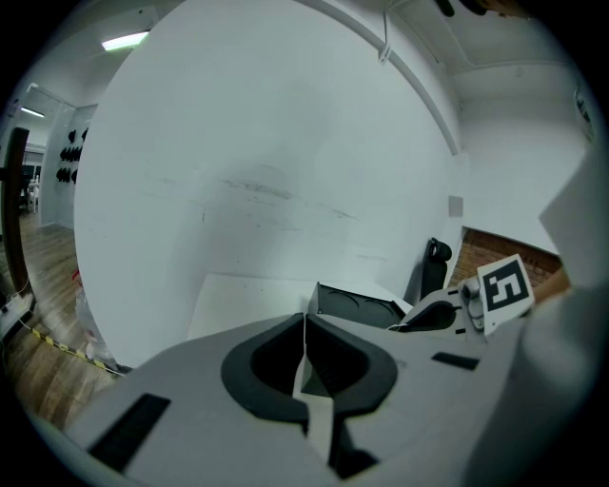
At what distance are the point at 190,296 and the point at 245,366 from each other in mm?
506

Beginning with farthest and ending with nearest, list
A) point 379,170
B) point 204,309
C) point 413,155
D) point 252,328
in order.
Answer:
point 413,155 > point 379,170 > point 204,309 > point 252,328

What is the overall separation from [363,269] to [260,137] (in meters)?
0.690

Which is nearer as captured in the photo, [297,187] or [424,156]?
[297,187]

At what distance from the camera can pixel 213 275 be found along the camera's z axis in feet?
1.299

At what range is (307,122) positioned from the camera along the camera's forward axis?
15.26 inches

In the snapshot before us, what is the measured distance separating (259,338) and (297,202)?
1.404ft

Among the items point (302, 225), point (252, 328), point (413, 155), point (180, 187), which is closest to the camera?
point (252, 328)

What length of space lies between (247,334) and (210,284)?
0.363 meters

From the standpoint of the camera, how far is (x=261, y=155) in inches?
14.63

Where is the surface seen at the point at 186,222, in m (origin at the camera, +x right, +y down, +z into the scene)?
(-0.334, -0.062, 0.340)

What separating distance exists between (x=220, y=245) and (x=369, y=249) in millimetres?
621

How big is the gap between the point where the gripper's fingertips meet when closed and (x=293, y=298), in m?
0.333

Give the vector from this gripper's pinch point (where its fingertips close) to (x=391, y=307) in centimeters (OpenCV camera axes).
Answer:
(23.6, 12.7, 24.1)

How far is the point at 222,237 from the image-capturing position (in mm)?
393

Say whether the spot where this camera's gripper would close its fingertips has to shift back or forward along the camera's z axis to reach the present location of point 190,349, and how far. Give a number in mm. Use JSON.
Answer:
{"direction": "back", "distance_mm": 59}

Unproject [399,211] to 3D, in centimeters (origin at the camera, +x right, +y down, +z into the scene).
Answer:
(50.2, -17.1, 67.9)

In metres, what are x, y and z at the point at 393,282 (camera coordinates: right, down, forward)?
(0.584, 0.254, 0.848)

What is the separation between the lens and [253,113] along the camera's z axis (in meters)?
0.322

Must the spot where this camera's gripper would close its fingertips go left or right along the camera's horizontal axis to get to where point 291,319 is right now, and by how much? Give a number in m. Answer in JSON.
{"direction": "left", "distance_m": 0.018}

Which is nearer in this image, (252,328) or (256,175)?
(252,328)

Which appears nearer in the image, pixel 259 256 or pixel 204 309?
pixel 204 309

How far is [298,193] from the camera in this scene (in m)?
0.448

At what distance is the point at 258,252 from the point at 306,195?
0.245 meters

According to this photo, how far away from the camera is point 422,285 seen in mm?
915

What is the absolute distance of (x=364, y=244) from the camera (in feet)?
2.077

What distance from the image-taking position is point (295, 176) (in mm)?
428
